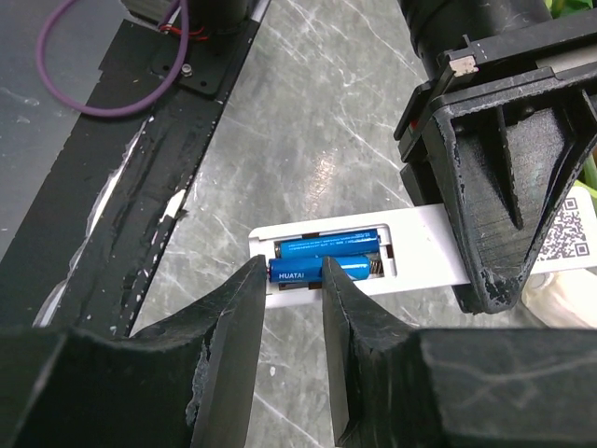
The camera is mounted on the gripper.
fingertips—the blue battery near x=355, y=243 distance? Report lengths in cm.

3.0 centimetres

